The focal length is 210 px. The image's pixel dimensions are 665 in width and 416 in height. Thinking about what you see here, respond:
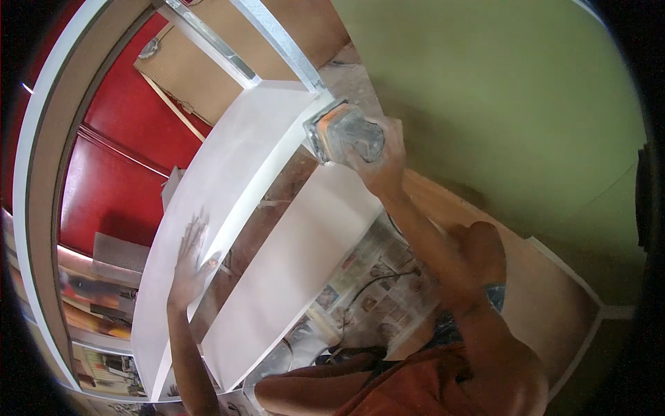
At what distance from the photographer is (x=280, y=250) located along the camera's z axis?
845 millimetres

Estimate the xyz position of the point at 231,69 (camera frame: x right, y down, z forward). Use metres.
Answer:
(-0.264, -0.347, 0.449)

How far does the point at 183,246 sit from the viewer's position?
1.186 feet

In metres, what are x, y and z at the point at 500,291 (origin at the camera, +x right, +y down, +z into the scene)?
(0.436, 0.235, 0.369)

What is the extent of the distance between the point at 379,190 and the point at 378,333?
64.7 centimetres

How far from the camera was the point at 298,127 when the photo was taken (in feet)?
1.161

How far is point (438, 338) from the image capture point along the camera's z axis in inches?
16.13

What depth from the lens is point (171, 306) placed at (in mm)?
273

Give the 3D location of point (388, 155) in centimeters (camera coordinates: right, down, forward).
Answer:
(9.3, -6.8, 32.1)

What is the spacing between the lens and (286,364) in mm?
784

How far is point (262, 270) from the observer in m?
0.857

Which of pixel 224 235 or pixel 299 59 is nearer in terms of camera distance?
pixel 299 59

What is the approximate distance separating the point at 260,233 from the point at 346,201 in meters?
0.698

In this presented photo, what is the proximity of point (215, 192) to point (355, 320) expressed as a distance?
69.9cm

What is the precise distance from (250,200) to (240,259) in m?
1.079

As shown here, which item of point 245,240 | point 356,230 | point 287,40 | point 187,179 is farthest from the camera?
point 245,240

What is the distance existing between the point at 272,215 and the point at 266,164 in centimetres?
93.7

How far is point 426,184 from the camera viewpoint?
798 millimetres

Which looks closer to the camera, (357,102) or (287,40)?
(287,40)

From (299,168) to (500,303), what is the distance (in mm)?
1224

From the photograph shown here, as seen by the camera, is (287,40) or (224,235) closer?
(287,40)

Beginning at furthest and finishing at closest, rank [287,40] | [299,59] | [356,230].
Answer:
1. [356,230]
2. [299,59]
3. [287,40]

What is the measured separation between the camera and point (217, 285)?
1.222 meters
